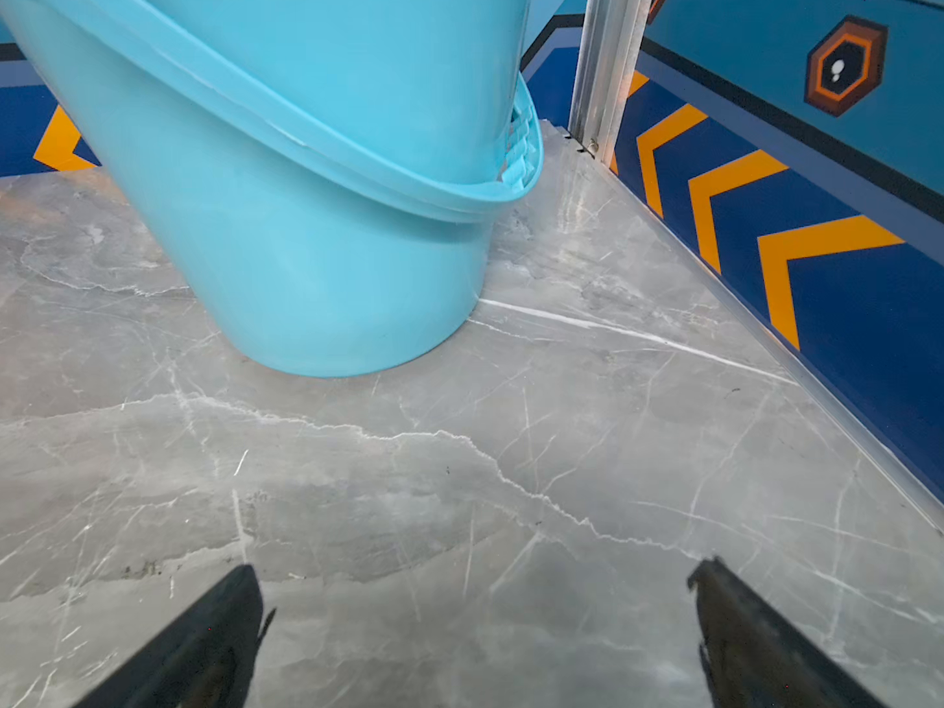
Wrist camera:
The forward distance from the fingertips along the gripper's axis to the light-blue bucket at pixel column 321, row 236 is 91 millimetres.
The planar move that aligns the end effector with the light-blue bucket at pixel column 321, row 236 is 57 millimetres left and 49 millimetres up.
